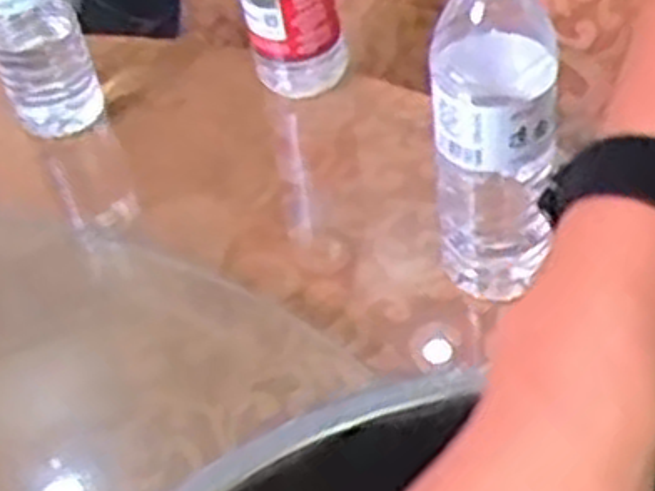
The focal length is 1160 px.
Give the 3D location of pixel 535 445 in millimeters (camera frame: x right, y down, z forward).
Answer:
(54, 52, 302)

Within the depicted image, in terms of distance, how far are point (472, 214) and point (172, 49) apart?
1.180 feet

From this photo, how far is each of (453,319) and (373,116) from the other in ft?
0.626

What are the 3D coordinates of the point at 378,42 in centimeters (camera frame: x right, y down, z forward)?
(3.9, -15.4, 87.4)

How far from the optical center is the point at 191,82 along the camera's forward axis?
835mm

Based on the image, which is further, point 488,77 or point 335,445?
point 488,77

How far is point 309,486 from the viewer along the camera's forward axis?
43.8cm

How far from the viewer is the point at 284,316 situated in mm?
674

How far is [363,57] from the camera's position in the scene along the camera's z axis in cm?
88.1

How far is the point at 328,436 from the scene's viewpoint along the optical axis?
0.430 m

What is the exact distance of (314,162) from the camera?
77.6 cm

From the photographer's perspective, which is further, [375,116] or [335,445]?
[375,116]

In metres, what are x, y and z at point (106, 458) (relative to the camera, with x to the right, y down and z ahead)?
(-0.117, 0.112, 0.620)

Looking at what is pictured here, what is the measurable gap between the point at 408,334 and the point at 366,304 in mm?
33

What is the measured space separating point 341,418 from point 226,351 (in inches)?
9.21

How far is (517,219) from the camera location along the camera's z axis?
2.028ft

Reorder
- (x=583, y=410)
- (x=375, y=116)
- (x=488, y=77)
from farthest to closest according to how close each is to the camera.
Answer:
1. (x=375, y=116)
2. (x=488, y=77)
3. (x=583, y=410)

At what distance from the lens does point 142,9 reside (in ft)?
4.435

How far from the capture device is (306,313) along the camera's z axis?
67.4 cm

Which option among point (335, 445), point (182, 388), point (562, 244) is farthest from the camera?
point (182, 388)

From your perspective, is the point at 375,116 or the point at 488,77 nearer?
the point at 488,77

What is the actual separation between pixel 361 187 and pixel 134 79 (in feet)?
0.660

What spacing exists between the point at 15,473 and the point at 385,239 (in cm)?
25.1
